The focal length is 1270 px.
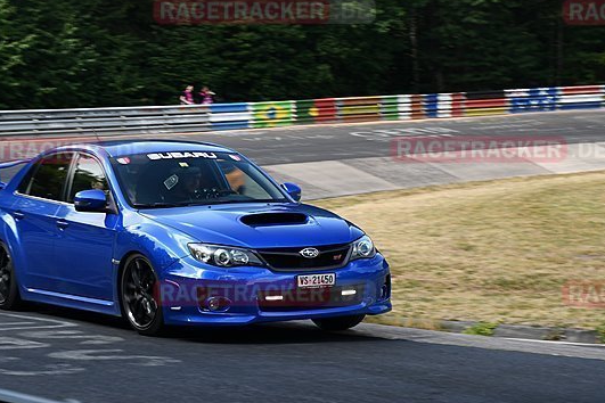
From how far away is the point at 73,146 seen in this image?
11516mm

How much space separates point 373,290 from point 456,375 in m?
2.04

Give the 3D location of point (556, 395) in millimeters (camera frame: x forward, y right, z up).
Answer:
(7540, 1495, -1143)

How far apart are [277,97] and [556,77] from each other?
1684 cm

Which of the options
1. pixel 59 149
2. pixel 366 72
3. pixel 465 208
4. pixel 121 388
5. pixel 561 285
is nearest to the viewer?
pixel 121 388

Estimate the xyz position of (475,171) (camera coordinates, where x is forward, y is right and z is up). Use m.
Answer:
(32.72, 4.44, 0.78)

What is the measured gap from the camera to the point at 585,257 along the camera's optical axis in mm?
16438

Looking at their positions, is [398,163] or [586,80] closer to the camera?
[398,163]

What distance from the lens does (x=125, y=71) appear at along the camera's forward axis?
165ft

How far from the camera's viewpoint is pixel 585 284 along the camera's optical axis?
47.4 feet

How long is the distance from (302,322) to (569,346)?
7.97ft

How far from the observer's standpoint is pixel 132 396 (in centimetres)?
709

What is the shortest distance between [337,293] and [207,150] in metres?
2.16

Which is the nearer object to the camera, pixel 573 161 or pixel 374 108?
pixel 573 161

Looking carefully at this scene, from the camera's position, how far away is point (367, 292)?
10.2 m

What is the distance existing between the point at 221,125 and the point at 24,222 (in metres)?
30.4

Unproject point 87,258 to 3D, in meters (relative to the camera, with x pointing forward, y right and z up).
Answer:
(10.61, -1.81, -0.48)

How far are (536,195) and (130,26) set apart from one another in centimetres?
3485

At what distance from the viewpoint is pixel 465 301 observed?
1354 cm

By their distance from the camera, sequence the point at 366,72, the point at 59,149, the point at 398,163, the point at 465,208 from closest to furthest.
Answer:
the point at 59,149
the point at 465,208
the point at 398,163
the point at 366,72

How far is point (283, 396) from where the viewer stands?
7.15m

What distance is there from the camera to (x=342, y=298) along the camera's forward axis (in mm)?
9950

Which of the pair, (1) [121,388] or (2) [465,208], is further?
(2) [465,208]
